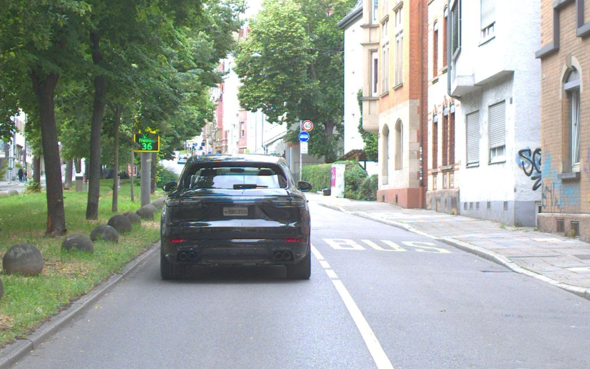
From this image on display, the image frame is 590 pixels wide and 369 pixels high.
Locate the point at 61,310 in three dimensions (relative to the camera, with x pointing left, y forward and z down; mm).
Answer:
(2200, 14134, 1176)

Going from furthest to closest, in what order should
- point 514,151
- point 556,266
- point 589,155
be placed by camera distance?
point 514,151
point 589,155
point 556,266

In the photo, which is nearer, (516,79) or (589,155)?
(589,155)

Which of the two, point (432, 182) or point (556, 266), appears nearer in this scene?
point (556, 266)

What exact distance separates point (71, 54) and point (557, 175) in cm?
1200

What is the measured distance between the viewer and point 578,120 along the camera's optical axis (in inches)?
1235

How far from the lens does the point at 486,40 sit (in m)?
41.0

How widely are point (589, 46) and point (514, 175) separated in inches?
340

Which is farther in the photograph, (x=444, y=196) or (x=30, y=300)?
(x=444, y=196)

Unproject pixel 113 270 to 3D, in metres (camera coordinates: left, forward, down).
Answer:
(2.36, 19.52, 1.11)

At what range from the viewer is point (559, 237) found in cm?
3028

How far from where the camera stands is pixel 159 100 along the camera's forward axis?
140ft

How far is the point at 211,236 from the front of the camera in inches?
732

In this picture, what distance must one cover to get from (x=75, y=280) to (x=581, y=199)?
15.6 m

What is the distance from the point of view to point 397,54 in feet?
212

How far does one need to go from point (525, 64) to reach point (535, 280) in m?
16.1

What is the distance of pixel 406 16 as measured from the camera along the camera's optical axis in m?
61.4

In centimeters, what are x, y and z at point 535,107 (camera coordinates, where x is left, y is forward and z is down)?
(-587, 3663, -187)

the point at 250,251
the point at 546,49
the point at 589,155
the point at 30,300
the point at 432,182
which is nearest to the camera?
the point at 30,300

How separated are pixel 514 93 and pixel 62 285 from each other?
76.7ft

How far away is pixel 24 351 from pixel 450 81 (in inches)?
1602

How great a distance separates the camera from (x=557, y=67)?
3336 centimetres

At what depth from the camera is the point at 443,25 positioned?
5329 centimetres
